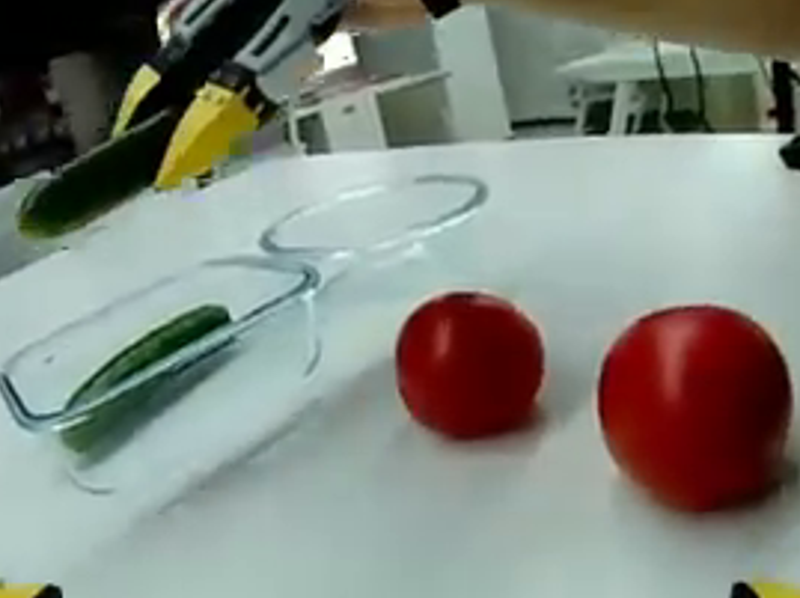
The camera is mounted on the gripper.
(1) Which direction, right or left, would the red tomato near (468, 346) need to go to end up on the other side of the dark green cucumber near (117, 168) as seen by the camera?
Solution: Left
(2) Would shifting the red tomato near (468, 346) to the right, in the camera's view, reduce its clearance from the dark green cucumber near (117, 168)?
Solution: No
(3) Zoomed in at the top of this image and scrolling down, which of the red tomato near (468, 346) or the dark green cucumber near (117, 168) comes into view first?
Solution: The dark green cucumber
